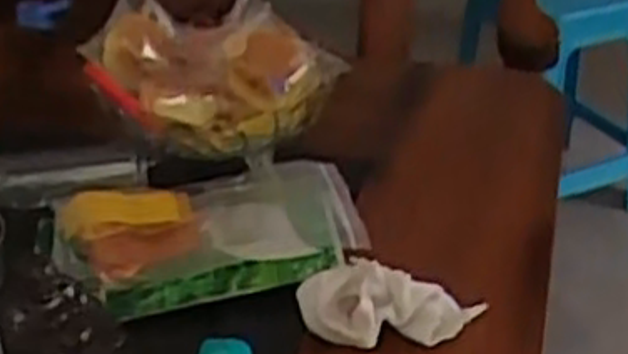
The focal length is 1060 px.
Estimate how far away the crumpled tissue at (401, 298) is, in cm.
81.9
